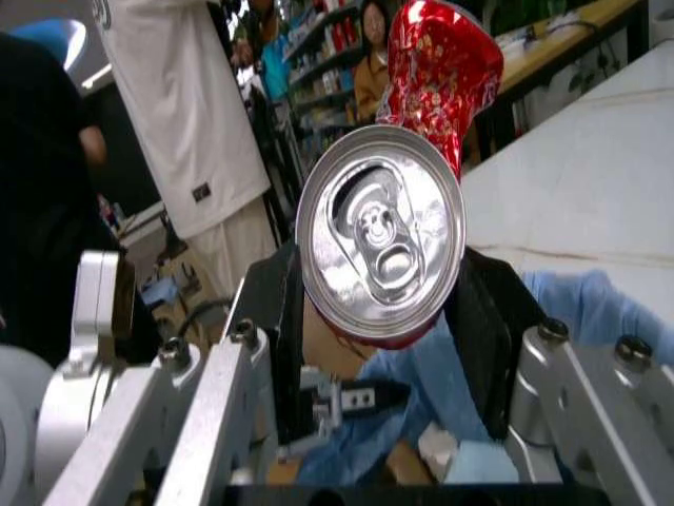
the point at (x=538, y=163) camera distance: 21 inches.
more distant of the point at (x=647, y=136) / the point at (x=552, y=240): The point at (x=647, y=136).
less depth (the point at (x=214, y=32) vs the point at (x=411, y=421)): The point at (x=411, y=421).
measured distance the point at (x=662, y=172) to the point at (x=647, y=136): 4 inches.
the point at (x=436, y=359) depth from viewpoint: 10 inches.
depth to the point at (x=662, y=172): 15 inches.
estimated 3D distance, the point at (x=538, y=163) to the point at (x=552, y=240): 8 inches.
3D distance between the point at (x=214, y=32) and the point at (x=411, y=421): 36 inches.
